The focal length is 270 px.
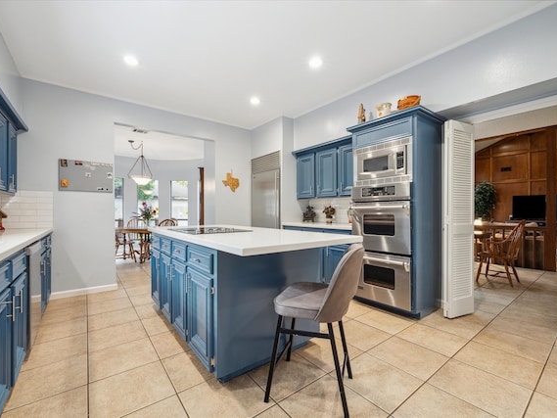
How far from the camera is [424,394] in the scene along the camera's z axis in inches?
64.9

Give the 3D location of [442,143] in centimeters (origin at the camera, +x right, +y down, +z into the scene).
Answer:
(184, -74, 311)

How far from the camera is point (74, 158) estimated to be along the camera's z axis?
3.46m

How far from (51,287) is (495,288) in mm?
5973

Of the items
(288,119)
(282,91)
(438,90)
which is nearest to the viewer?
(438,90)

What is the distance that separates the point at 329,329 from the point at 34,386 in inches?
73.6

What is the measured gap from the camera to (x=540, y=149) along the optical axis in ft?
19.7

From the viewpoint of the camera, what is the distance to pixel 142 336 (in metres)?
2.35

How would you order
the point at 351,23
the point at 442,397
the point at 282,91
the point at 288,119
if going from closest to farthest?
1. the point at 442,397
2. the point at 351,23
3. the point at 282,91
4. the point at 288,119

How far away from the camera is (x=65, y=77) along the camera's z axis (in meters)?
3.22

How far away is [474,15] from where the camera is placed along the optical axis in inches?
92.8

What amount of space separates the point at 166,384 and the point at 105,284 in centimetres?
256

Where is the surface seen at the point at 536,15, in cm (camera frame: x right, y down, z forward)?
(211, -159, 229)

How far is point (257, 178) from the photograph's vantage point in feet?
16.5

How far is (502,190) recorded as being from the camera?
663 centimetres

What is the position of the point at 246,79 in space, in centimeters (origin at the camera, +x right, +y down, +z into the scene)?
(-41, -164, 343)

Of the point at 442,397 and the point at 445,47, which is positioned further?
the point at 445,47

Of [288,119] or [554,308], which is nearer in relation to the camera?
[554,308]

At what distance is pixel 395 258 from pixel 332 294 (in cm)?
177

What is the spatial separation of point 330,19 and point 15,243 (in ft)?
9.56

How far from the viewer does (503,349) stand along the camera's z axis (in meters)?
2.20

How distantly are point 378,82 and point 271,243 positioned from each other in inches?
114

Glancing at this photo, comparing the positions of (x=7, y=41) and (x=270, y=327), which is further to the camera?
(x=7, y=41)
